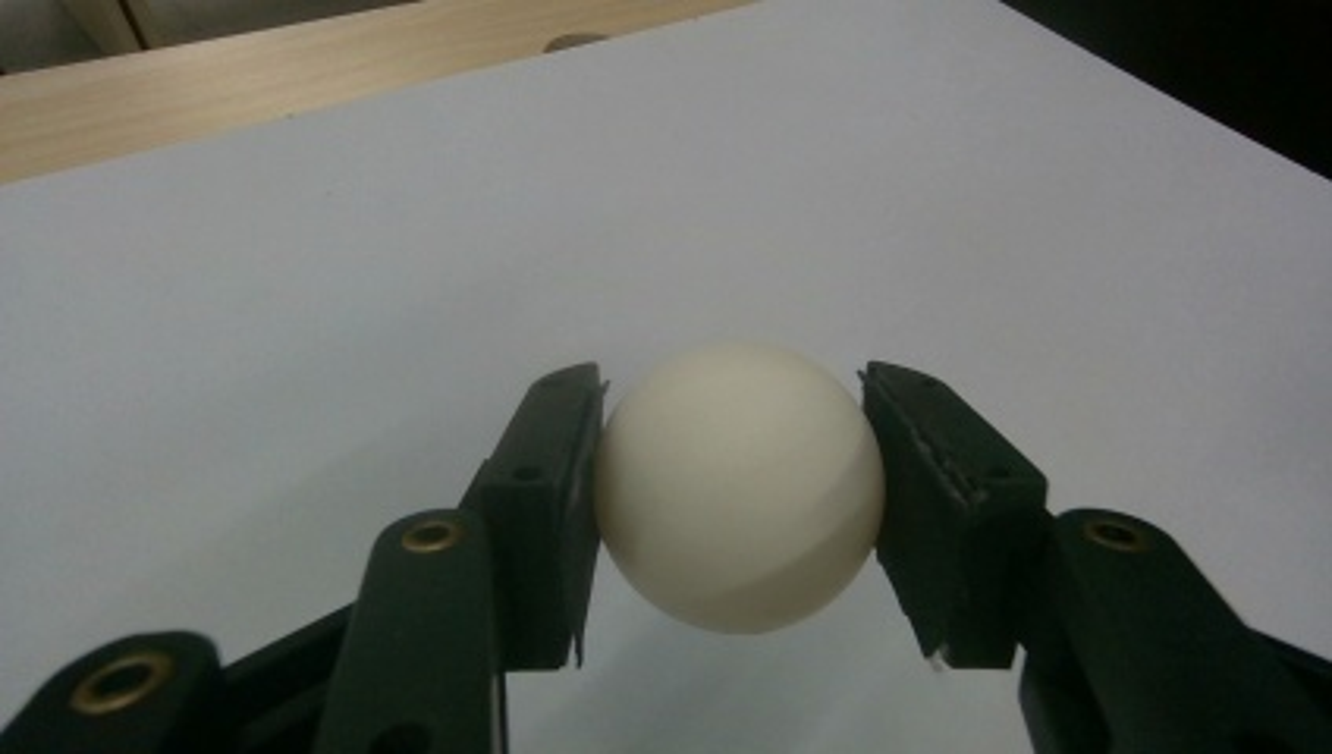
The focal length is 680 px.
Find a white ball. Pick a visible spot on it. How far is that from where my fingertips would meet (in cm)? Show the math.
Where the fingertips would meet: pixel (724, 422), depth: about 11.4 cm
White ball: pixel (736, 453), depth: about 7.6 cm
Forward = object depth - fingertip depth = 7.6 - 11.4 = -3.8 cm
Right of the fingertips: about -0.2 cm
Down from the fingertips: about 0.1 cm
Distance = sqrt(forward^2 + right^2 + down^2) = sqrt((-3.8)^2 + (-0.2)^2 + 0.1^2) = 3.8 cm
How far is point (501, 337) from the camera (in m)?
0.203
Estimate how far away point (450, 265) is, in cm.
21.8
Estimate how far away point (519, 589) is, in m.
0.074
